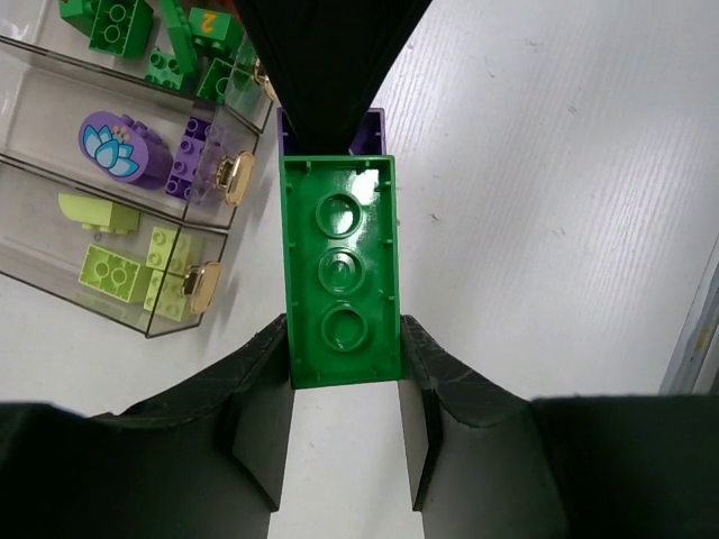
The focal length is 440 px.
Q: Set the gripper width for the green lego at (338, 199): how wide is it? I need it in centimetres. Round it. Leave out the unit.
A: 3
